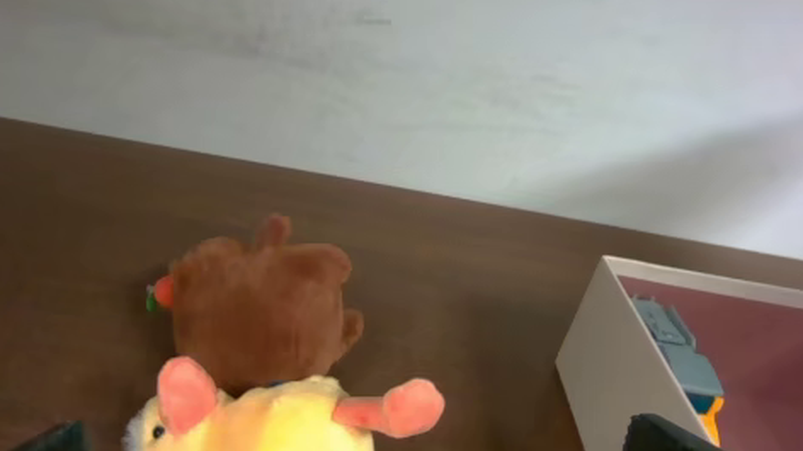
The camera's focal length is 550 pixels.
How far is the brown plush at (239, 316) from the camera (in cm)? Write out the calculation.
Real size ≈ 10.1 cm
Edges: (176, 341), (348, 275)
Size in the image = √((348 − 176)² + (341 − 275)²) = 184 px
Depth = focal length × real size ÷ size in the image = 550 × 10.1 ÷ 184 = 30.2 cm
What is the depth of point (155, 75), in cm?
58.5
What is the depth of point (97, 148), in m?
0.59
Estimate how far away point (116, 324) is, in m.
0.36
